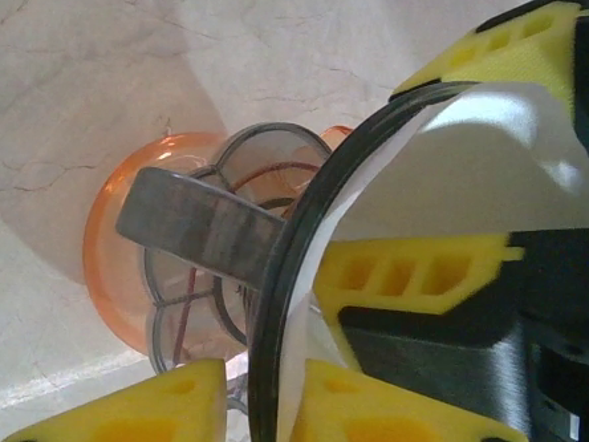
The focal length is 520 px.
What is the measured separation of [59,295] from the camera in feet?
0.708

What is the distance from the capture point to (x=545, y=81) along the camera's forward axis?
0.153 metres

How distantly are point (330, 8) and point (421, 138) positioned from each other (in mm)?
211

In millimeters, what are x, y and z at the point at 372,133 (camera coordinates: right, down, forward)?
(13, -15, 87)

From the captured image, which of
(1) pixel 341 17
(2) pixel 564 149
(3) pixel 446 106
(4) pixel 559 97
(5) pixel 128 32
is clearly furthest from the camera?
(1) pixel 341 17

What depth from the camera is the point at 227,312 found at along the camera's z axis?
156 mm

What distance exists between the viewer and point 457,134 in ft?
0.337

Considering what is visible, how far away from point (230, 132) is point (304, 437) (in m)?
0.201

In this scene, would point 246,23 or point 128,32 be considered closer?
point 128,32

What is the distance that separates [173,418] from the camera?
6.9cm

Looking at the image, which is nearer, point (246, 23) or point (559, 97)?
point (559, 97)

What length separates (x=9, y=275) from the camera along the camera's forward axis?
20.4 centimetres

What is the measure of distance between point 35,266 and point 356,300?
15.3cm

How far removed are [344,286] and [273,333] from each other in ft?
0.151

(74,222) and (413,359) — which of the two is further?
(74,222)

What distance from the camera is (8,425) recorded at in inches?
8.22

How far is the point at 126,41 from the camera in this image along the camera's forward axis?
8.77 inches

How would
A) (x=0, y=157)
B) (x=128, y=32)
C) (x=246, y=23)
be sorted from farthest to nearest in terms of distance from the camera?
(x=246, y=23) > (x=128, y=32) > (x=0, y=157)

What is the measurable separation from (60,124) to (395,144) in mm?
171

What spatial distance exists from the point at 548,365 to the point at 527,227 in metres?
0.037

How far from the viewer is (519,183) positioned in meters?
0.119

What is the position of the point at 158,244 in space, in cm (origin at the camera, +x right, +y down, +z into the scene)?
(-2.2, 0.4, 8.4)

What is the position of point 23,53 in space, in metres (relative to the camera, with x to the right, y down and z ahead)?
(-0.110, -0.068, 0.199)
